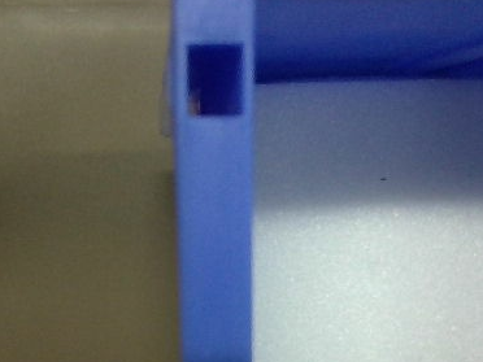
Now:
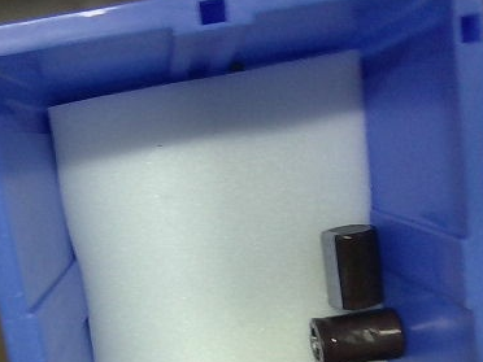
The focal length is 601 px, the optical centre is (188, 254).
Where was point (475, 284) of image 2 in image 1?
out of view
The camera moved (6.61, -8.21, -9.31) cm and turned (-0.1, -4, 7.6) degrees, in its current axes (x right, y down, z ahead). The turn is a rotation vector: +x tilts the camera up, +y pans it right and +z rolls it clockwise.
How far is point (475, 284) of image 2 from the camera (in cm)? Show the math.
In image 1: out of view, so can't triangulate
Depth ≈ 24.9 cm
